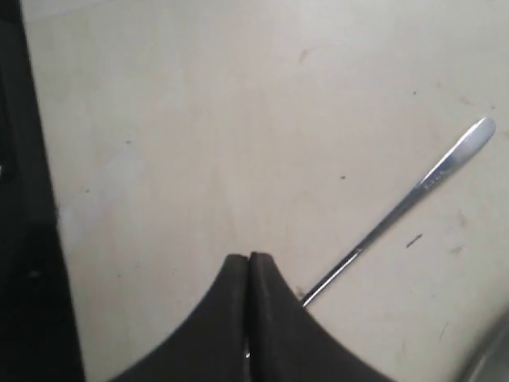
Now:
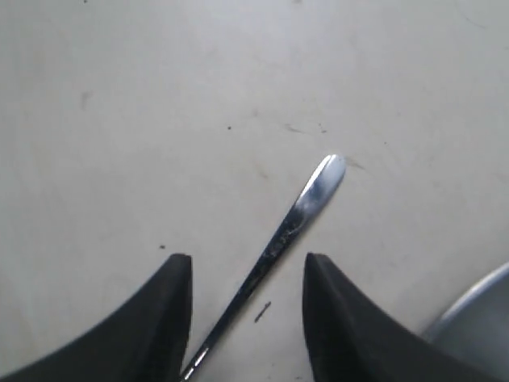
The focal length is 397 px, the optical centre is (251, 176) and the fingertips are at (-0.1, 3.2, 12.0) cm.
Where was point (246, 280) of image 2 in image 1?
[401, 202]
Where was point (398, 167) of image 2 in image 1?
out of view
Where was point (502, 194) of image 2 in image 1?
out of view
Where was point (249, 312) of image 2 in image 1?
[400, 230]
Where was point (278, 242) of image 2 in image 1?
[431, 178]
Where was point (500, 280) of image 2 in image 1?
out of view
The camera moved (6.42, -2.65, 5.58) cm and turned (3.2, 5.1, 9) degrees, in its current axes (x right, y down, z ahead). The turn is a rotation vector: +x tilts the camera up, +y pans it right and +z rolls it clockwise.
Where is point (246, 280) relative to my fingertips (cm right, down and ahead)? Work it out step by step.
Same point in image 1: (401, 202)
Lens distortion: small
Corrected for the turn = (401, 202) rotated by (-3.2, -5.1, -9) degrees = (366, 203)
Parallax in x = 366 - 246 = 120 px
Pixels from centre = 366 - 251 = 115 px
Depth = (focal length × move right - pixels from centre × move ahead) / parallax = (397 × 6.42 - 115 × 5.58) / 120 = (2548.74 - 641.7) / 120 = 1907.04 / 120 = 15.9 cm
Right of the camera = (x - centre x) × depth / focal length = (246 - 251) × 15.9 / 397 = -0.2 cm
Down from the camera = (y - centre y) × depth / focal length = (280 - 176) × 15.9 / 397 = 4.2 cm
From the fingertips = (right, down, depth) - fingertips = (-0.2, 4.2, 15.9) - (-0.1, 3.2, 12.0) = (-0.1, 1.0, 3.9) cm
Between the fingers? no
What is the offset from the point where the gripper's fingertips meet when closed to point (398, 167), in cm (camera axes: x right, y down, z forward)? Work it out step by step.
Same point in image 1: out of view, so can't triangulate
Estimated depth ≈ 16.3 cm
Right of the camera = (x - centre x) × depth / focal length = (398 - 251) × 16.3 / 397 = 6.0 cm
Down from the camera = (y - centre y) × depth / focal length = (167 - 176) × 16.3 / 397 = -0.4 cm
From the fingertips = (right, down, depth) - fingertips = (6.0, -0.4, 16.3) - (-0.1, 3.2, 12.0) = (6.1, -3.6, 4.3) cm
Between the fingers? no
